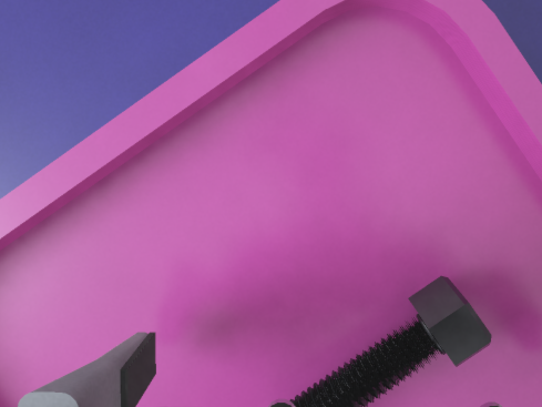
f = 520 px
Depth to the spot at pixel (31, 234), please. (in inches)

5.7 inches.

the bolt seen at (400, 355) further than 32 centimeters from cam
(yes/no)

No.

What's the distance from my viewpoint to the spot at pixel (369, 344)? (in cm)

14.3 centimeters.

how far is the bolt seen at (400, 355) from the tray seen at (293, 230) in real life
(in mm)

41 millimeters.

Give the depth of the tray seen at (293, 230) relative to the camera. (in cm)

14.1 centimeters.

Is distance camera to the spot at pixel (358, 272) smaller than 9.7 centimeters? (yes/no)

No.

